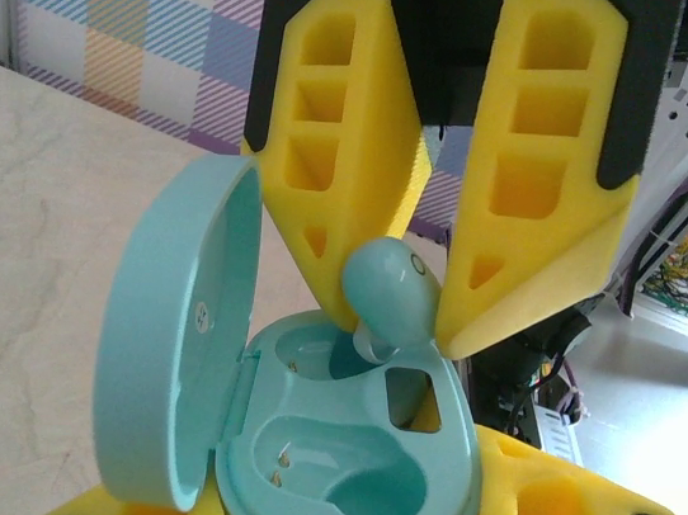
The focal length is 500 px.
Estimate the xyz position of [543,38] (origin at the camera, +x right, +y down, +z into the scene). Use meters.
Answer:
(0.033, -0.036, 0.083)

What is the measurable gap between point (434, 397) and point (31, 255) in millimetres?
478

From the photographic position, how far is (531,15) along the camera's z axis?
0.080 meters

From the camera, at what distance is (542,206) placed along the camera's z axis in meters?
0.085

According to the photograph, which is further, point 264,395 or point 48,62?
point 48,62

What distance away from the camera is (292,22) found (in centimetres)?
9.8

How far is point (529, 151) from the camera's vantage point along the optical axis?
78 millimetres

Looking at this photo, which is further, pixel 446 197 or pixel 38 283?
pixel 446 197

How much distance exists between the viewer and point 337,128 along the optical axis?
9.2cm

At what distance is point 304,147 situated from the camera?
0.317ft

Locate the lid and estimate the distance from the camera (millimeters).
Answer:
(178, 349), 54 millimeters

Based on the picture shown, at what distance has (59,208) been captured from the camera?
0.516m

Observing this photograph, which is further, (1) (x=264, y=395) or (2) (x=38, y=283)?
(2) (x=38, y=283)

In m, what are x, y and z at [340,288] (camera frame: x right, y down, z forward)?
(-0.001, 0.006, 0.089)

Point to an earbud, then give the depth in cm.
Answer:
(391,301), 8.3 cm

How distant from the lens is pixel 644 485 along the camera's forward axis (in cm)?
49.3

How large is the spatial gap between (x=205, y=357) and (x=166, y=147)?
0.670m

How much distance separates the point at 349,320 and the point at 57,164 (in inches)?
23.54

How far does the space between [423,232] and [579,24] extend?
2.468ft
